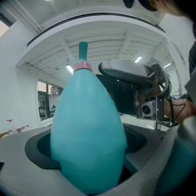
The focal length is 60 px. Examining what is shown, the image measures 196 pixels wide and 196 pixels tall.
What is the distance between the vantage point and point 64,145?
1.60 inches

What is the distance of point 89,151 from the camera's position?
4.1 cm

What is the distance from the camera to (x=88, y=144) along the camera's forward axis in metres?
0.04

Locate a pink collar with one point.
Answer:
[83, 67]

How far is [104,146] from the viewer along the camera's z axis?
0.152 feet
